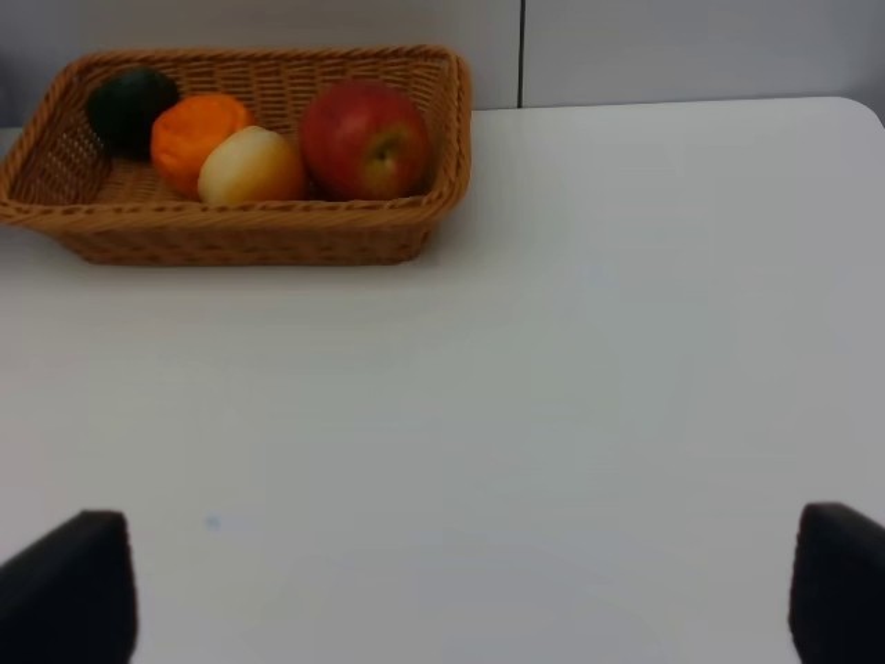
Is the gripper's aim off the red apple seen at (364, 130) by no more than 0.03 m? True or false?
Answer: false
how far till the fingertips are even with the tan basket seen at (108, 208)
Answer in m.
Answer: About 0.395 m, forward only.
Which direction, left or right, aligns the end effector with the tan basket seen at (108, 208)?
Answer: Left, I think.
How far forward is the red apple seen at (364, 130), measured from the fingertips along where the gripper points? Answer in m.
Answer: Estimated 0.436 m.
